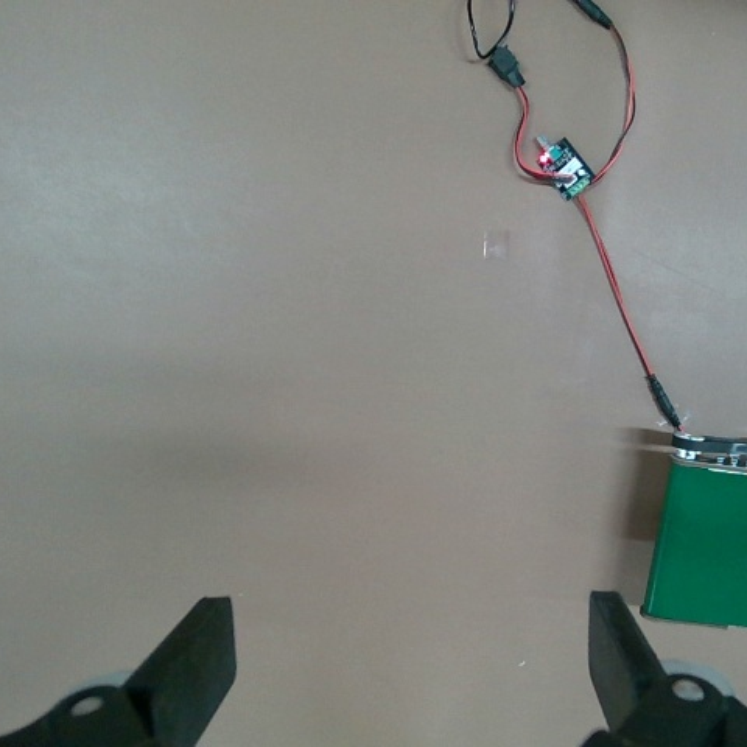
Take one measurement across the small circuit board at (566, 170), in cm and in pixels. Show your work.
Real size ≈ 6.1 cm
Opposite edges: (543, 139), (582, 190)
Size in pixels = √((582 - 543)² + (190 - 139)²) = 64 px
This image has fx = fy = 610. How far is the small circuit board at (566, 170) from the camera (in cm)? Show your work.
Distance = focal length × real size / size in pixels = 610 × 6.1 / 64 = 58.1 cm
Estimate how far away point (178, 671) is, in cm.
11.9
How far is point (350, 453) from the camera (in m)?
0.60
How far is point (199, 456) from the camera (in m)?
0.60
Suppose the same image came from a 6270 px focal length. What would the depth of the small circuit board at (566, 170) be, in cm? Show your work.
Distance = focal length × real size / size in pixels = 6270 × 6.1 / 64 = 597.6 cm
